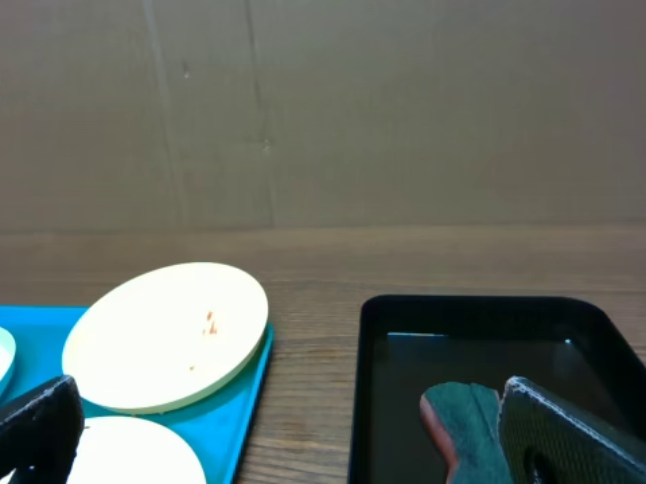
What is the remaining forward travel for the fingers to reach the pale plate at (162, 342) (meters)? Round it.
0.26 meters
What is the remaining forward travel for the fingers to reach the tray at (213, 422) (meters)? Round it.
0.17 meters
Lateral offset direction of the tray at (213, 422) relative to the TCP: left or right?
left
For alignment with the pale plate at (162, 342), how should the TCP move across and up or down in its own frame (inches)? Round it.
5 inches left and 7 inches down
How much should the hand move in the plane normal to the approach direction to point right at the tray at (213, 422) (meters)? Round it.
0.06 meters left and 0.19 meters down
